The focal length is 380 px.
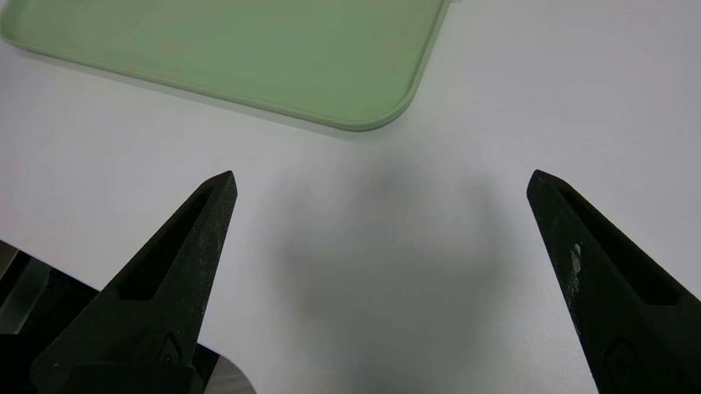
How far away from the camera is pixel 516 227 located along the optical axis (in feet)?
0.633

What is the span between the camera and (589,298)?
0.282 ft

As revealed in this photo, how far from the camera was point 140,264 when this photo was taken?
81 mm

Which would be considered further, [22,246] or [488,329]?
[22,246]

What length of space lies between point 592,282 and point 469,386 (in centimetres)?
11.4

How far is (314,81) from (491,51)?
10.9 centimetres

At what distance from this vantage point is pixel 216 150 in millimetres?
249

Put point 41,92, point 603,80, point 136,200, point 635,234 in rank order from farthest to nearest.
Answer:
point 41,92 → point 136,200 → point 603,80 → point 635,234

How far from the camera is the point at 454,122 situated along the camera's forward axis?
0.716 feet

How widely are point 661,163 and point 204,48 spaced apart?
28.9 centimetres

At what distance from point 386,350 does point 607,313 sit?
12.6cm

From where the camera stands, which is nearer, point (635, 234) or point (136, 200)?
point (635, 234)

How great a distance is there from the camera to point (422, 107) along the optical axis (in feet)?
0.741

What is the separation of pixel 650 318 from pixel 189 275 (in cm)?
9.1

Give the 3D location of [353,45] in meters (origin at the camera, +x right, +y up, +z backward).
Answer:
(0.002, 0.098, -0.248)

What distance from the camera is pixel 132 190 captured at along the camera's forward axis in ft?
0.837

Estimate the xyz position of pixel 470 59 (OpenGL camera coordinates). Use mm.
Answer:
(71, 82, -229)

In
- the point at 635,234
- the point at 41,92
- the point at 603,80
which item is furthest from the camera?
the point at 41,92

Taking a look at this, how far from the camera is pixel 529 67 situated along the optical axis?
0.716ft

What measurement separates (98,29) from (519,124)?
33.2cm

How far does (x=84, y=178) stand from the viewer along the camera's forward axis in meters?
0.268

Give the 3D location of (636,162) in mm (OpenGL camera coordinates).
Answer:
(142, 17, -190)

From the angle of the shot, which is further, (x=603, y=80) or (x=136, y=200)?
(x=136, y=200)
